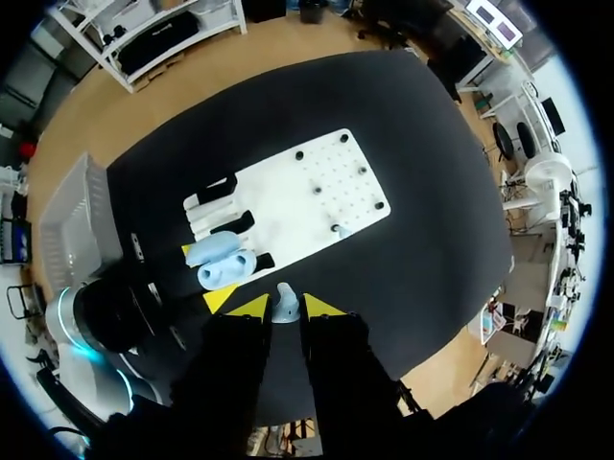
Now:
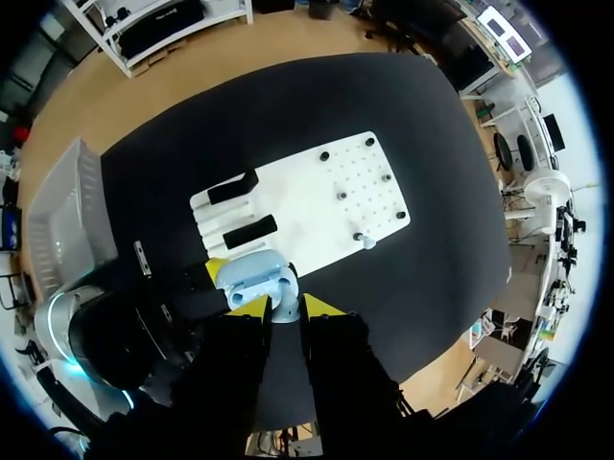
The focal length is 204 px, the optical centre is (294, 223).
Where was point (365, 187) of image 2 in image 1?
[340, 181]
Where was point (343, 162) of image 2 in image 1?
[319, 159]
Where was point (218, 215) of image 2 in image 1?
[207, 214]
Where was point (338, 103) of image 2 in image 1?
[313, 105]
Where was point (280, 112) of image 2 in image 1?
[259, 119]
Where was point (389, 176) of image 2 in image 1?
[364, 169]
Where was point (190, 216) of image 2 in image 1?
[183, 216]
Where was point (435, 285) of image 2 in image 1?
[423, 276]
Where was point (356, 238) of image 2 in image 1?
[333, 229]
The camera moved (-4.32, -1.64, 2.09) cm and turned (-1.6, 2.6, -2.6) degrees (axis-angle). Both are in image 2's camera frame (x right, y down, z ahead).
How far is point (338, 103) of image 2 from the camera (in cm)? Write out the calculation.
In image 1: (313, 105)
Lens distortion: too large to triangulate
Depth: about 28.9 cm
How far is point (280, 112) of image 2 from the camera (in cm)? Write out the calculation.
In image 1: (259, 119)
Lens distortion: too large to triangulate
Depth: about 28.0 cm
